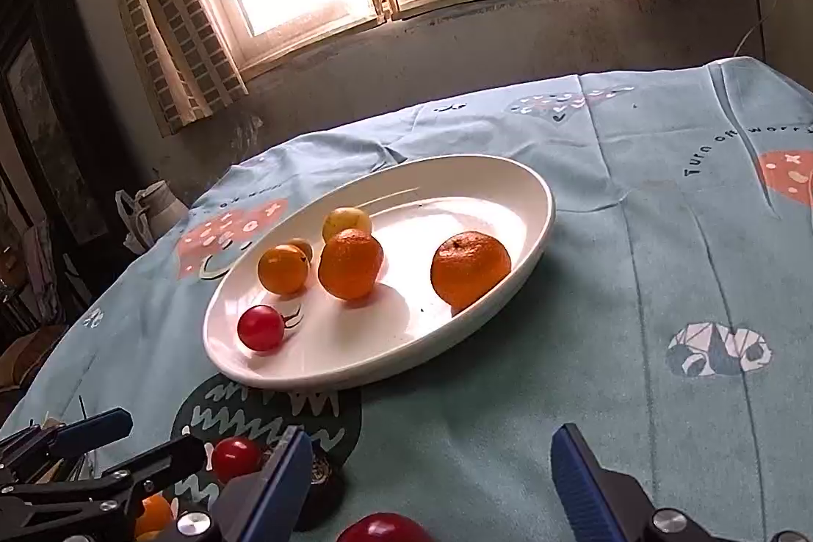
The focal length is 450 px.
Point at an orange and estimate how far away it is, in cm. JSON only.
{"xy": [471, 261], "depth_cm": 23.3}
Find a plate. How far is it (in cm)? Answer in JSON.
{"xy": [418, 204], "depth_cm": 37.0}
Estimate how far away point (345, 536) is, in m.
0.144
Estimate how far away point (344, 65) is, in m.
1.051
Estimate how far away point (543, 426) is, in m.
0.184
